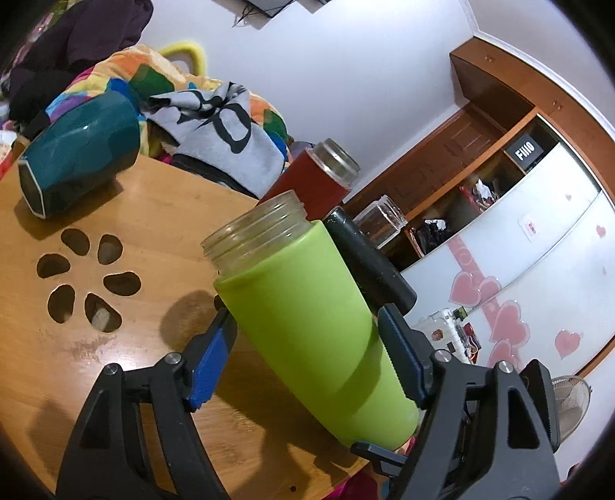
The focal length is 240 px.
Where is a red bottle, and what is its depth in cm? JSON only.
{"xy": [321, 176], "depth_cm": 19.8}
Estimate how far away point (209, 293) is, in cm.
16.8
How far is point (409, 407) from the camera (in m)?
0.12
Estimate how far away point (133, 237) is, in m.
0.14
